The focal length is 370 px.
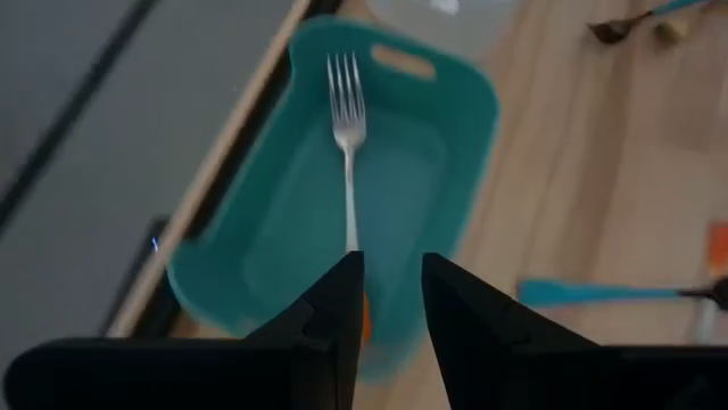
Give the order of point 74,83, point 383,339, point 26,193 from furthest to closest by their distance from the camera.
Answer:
point 74,83
point 26,193
point 383,339

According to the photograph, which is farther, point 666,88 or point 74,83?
point 74,83

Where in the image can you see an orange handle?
(366,320)

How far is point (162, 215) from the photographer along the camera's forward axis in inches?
45.63

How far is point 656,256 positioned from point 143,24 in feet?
5.529

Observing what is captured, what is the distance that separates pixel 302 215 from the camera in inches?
11.11

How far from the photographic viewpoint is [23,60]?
1.321 m

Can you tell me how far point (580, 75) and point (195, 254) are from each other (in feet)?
1.112

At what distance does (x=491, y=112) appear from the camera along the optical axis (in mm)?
227

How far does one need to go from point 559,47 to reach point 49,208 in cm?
145.8

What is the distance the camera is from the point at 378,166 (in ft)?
0.967

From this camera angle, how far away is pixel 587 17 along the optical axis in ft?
1.105

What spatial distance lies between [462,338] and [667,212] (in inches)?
11.97

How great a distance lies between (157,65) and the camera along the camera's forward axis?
4.318 ft

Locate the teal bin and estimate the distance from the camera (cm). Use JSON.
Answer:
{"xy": [273, 238], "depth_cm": 27.6}

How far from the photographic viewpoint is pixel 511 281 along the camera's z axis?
0.898 feet

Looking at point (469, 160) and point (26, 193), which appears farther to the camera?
point (26, 193)

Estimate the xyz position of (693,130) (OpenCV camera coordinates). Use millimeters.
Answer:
(275, -66, 306)

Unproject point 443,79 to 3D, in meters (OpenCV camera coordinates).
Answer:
(0.052, -0.088, 0.249)
